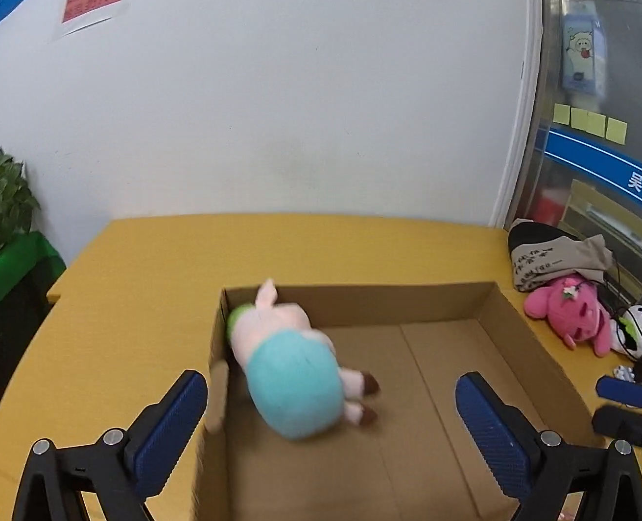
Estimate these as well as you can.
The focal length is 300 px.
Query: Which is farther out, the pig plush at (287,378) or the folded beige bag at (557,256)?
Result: The folded beige bag.
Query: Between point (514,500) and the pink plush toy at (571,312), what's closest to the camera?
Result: Point (514,500).
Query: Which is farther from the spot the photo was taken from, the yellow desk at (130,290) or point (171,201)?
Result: Point (171,201).
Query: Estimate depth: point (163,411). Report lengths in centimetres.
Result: Around 7 centimetres.
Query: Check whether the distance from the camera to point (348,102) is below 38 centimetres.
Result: Nope.
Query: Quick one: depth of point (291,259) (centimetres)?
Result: Around 64 centimetres.
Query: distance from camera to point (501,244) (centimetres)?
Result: Around 86 centimetres.
